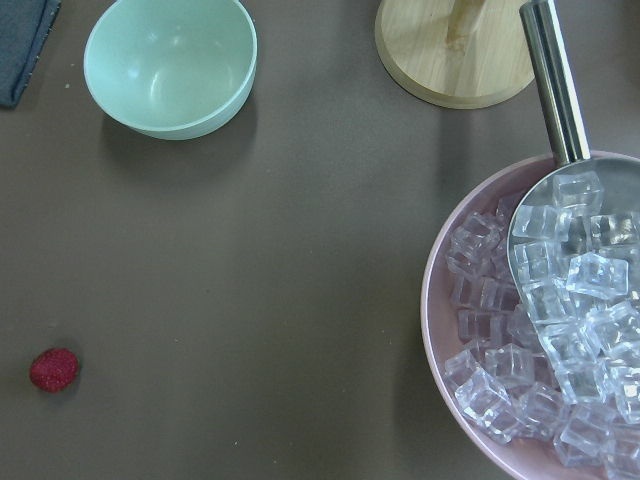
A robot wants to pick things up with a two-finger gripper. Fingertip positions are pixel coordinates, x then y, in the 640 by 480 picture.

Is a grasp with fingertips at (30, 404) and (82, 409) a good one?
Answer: No

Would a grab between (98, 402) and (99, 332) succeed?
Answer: No

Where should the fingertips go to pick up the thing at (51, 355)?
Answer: [[61, 405], [64, 335]]

